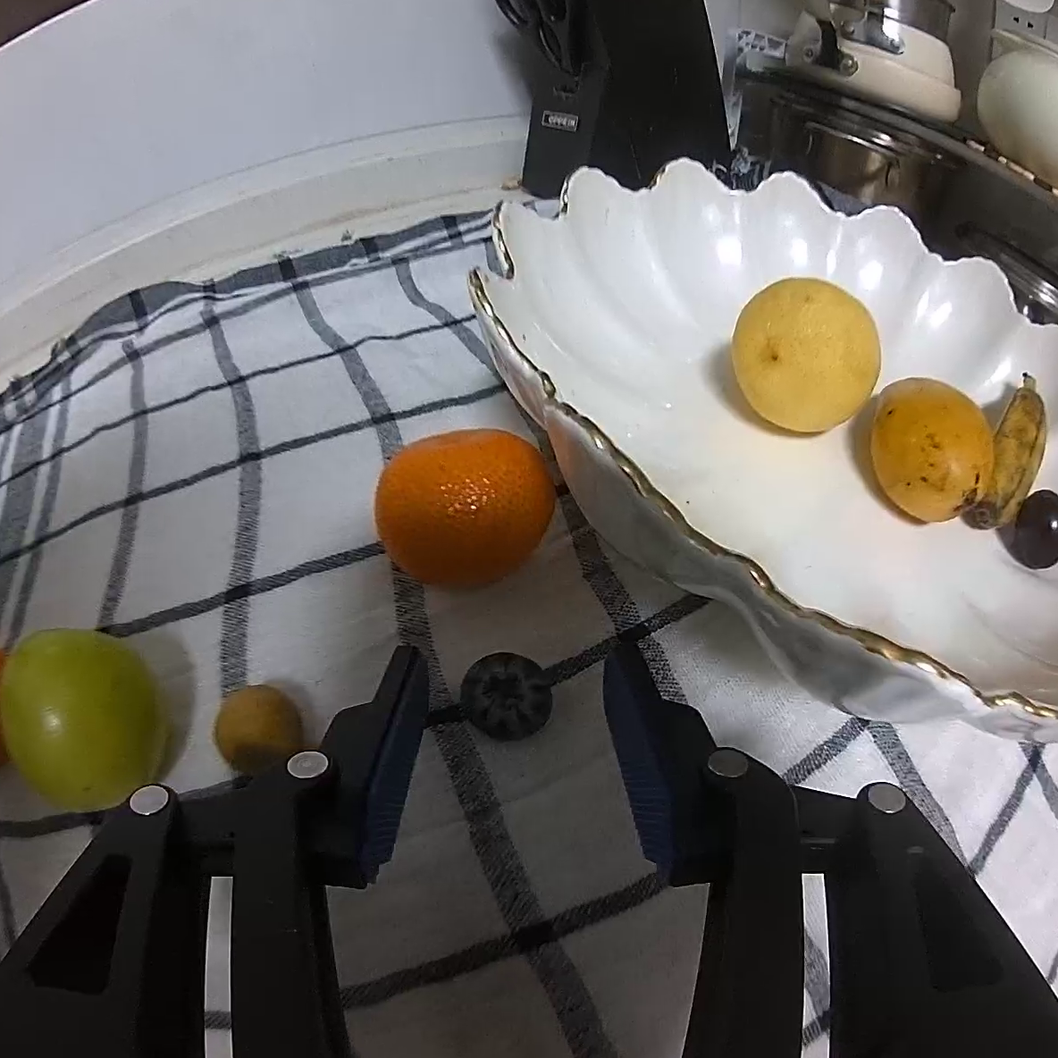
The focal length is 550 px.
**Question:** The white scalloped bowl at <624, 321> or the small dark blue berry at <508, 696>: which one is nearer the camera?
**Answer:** The small dark blue berry.

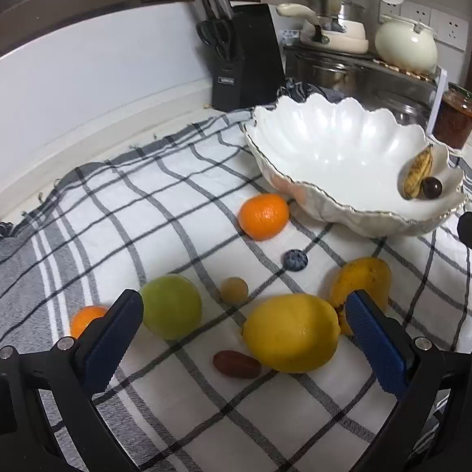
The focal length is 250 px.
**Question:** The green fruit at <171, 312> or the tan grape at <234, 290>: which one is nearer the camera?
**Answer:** The green fruit.

